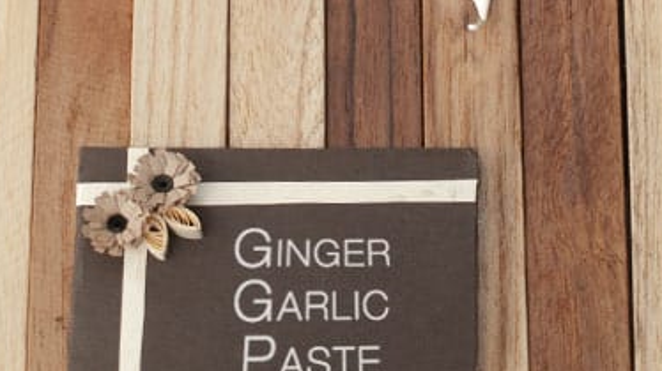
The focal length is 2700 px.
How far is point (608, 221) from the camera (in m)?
0.611
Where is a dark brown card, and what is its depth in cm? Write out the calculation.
Position in the image: (275, 281)
Opposite edges: (73, 288), (477, 278)
Size in the image = sqrt((477 - 73)**2 + (288 - 278)**2) = 404 px
True size ~ 9.1 cm
Depth = focal length * true size / size in the image = 2700 * 9.1 / 404 = 60.8 cm
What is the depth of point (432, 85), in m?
0.622
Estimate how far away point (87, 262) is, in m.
0.613
